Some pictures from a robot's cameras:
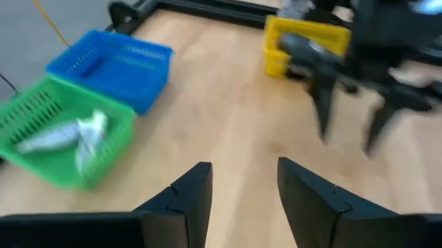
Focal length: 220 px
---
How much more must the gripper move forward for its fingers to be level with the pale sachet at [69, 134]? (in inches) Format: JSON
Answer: {"answer_in": 6.8}
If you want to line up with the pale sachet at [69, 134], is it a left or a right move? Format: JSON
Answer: {"answer": "left"}
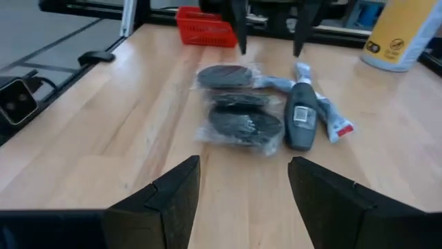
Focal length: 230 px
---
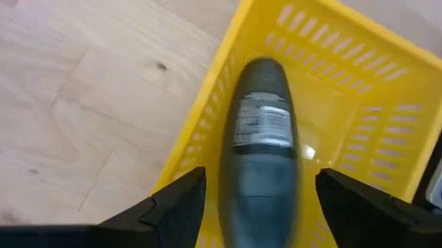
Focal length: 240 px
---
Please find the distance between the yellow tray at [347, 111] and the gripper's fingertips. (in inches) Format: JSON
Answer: {"answer_in": 3.8}
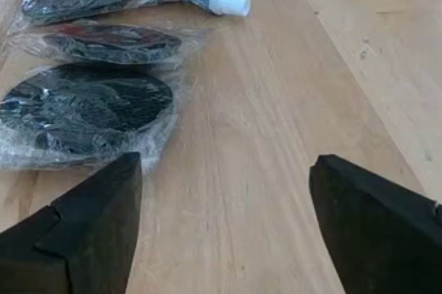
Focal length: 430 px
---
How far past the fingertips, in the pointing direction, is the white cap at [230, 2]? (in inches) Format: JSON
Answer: {"answer_in": 9.4}
